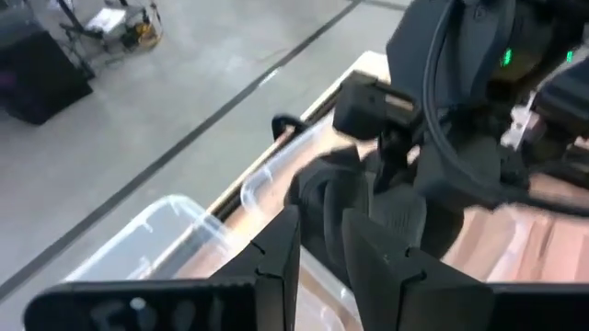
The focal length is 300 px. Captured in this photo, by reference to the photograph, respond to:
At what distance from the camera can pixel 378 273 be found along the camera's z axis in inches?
2.81

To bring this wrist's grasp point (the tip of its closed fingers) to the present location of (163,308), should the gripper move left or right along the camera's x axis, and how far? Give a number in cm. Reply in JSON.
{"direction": "left", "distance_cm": 2.6}

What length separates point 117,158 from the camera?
1739mm

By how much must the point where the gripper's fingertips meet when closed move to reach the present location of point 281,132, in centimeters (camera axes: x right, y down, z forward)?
(-4.3, -9.3, 50.6)

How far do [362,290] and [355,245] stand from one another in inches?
0.49

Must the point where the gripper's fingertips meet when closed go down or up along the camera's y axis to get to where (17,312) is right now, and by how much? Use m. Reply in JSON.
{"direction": "down", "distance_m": 0.555}

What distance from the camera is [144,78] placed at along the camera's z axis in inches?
89.79

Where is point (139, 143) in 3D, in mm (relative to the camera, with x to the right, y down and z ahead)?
(-962, -153, 1808)

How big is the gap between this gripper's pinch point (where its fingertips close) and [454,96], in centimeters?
11.8

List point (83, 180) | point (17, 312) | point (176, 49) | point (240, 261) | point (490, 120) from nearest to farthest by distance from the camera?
point (240, 261) < point (490, 120) < point (17, 312) < point (83, 180) < point (176, 49)

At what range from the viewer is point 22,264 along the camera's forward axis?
1.337 metres

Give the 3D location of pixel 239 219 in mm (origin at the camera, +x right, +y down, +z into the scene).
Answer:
(-96, 85, 500)

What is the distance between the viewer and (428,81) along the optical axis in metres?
0.168

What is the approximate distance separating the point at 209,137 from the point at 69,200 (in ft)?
2.624

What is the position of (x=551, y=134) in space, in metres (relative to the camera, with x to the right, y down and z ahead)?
(0.366, -0.049, 0.424)

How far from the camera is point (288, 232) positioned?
3.27 inches

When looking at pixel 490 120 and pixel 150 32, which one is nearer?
pixel 490 120

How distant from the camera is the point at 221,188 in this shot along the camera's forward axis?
4.984 feet

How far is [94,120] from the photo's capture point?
199.2 centimetres

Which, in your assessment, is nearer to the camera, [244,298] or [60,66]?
[244,298]

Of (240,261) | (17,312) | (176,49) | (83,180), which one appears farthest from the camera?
(176,49)

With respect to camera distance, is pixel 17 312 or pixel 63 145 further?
pixel 63 145

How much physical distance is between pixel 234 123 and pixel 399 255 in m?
1.852

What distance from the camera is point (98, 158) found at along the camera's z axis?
1751 millimetres

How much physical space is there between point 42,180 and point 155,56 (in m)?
1.315

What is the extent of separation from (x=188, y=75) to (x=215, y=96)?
0.383 metres

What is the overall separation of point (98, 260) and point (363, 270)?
35.2 cm
